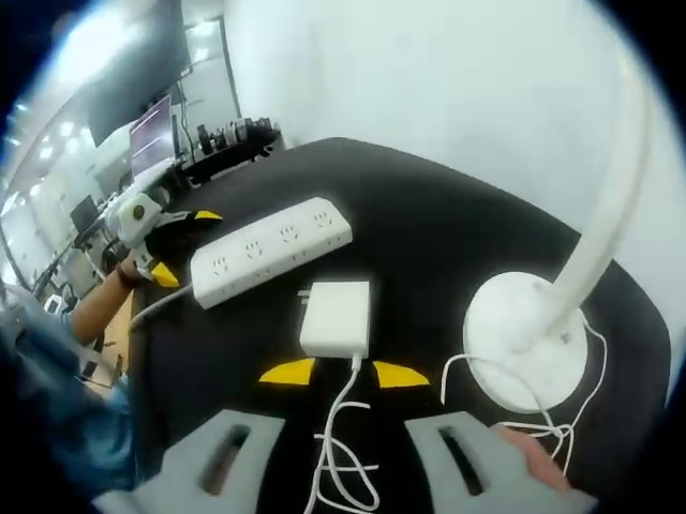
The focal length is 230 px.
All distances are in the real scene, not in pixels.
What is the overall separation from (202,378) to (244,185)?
0.46 metres

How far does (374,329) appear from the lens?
0.19 metres

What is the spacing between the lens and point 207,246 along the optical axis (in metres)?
0.27

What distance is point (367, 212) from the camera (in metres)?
0.33

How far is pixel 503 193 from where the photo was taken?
352 mm

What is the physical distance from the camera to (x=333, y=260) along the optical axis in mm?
261

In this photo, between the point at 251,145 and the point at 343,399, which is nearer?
the point at 343,399

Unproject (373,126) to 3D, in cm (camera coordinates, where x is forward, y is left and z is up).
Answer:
(59.8, -8.7, 39.9)

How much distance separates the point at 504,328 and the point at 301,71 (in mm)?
1077

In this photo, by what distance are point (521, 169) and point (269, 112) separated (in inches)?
58.53

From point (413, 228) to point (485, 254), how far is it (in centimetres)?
10.1

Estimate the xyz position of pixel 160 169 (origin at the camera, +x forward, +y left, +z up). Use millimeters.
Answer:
(494, 579, 280)

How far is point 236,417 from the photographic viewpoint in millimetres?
61

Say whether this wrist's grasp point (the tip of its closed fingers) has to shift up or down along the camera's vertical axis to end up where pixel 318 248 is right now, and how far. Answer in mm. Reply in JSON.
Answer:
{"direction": "up", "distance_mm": 66}

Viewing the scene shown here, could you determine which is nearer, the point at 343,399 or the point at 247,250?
the point at 343,399

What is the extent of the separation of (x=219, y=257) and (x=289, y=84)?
105.0cm

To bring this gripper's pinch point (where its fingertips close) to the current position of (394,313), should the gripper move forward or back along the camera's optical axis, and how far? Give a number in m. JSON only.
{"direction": "forward", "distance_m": 0.072}

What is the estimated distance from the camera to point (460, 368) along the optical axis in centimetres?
14.8

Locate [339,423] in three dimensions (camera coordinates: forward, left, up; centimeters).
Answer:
(13.2, 0.4, -12.0)

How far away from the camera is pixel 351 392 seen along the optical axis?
151mm

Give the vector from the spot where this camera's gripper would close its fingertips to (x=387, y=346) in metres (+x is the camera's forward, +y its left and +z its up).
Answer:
(0.048, -0.024, -0.018)

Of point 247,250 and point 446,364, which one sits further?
point 247,250

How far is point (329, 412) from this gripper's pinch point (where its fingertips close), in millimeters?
64

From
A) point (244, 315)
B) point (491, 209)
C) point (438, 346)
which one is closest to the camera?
point (438, 346)

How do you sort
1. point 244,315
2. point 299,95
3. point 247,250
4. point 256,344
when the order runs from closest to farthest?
point 256,344
point 244,315
point 247,250
point 299,95

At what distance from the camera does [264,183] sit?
48.3cm

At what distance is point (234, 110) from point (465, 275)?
270.8 cm
